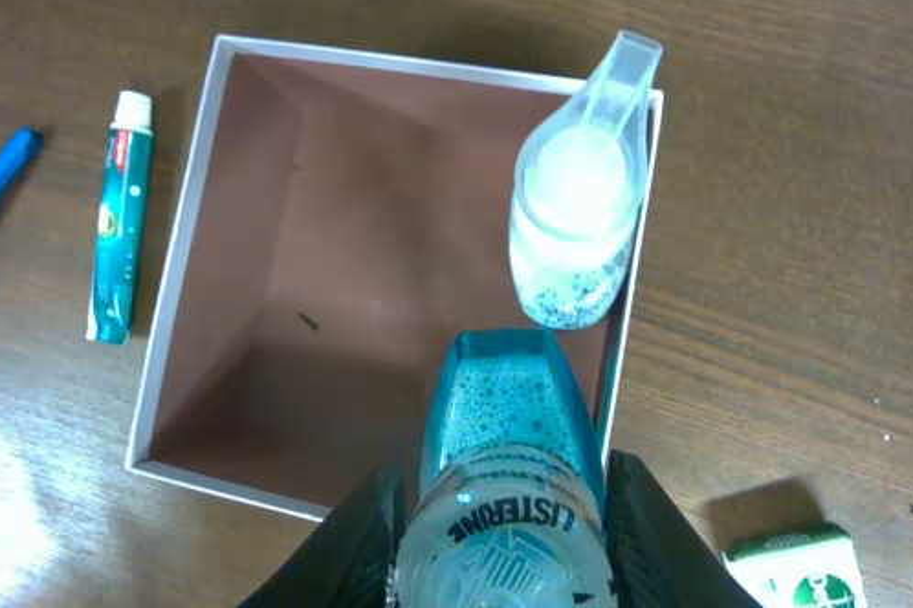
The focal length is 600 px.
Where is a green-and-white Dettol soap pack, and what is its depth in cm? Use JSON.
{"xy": [796, 568], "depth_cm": 27.1}
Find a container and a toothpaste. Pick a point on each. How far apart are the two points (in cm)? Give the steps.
Container: pixel (334, 270), depth ≈ 33.7 cm
Toothpaste: pixel (131, 138), depth ≈ 33.9 cm
Gap in the image plane ≈ 14.1 cm
Depth gap = 33.9 − 33.7 = 0.2 cm
Distance = √(gap in the image plane² + depth gap²) = √(14.1² + 0.2²) = 14.1 cm
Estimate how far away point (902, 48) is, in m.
0.311
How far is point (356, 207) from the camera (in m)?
0.339
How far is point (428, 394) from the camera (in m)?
0.323
